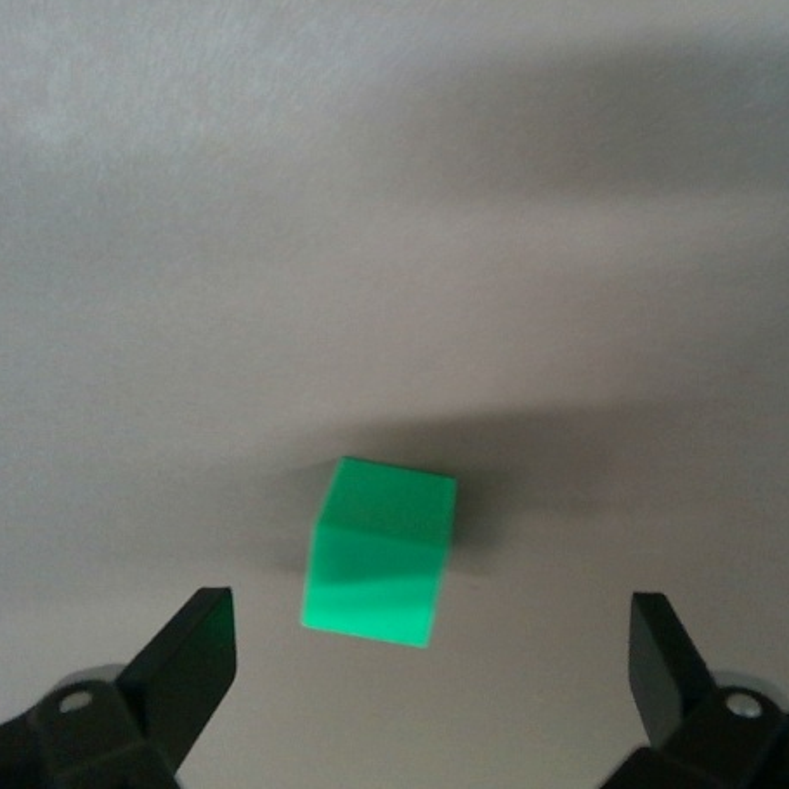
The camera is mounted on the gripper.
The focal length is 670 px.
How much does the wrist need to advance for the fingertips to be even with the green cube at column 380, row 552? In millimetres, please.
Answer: For the fingertips to be even with the green cube at column 380, row 552, the arm must advance 5 mm.
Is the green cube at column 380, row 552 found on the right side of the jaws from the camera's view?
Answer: Nope
